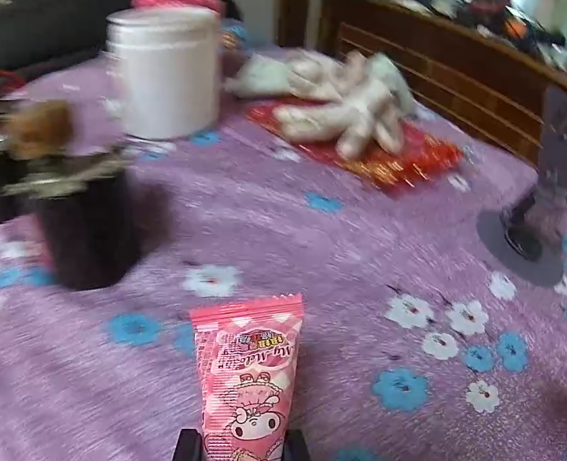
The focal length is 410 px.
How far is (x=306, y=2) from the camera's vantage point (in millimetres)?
1379

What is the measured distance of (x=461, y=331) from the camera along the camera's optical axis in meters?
0.201

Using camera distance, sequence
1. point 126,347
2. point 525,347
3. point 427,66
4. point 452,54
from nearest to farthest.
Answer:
1. point 126,347
2. point 525,347
3. point 452,54
4. point 427,66

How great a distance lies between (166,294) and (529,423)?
197 mm

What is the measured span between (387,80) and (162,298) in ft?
0.957

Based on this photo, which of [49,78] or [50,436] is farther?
[49,78]

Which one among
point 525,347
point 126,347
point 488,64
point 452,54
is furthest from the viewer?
point 452,54

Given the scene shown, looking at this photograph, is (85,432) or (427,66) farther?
(427,66)

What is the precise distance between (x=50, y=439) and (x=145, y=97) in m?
0.255

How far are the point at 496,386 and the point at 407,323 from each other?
2.31 inches

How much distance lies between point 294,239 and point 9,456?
182 mm

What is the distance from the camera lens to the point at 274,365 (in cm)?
12.0

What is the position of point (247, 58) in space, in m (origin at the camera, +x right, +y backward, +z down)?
(-0.034, -0.422, -0.195)

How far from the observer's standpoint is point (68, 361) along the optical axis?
0.505 feet

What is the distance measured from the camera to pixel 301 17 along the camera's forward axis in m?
1.417

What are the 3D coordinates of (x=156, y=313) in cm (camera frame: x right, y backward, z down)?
(-6.0, -18.2, 3.8)

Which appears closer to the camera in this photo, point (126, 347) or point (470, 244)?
point (126, 347)

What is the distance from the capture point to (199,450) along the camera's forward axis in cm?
9.7

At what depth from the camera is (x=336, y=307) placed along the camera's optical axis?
20.0 centimetres

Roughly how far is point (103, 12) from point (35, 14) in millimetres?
216

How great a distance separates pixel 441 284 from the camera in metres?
0.221

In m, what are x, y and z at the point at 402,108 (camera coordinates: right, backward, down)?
(0.114, -0.368, -0.121)

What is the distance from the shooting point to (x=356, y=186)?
0.279m
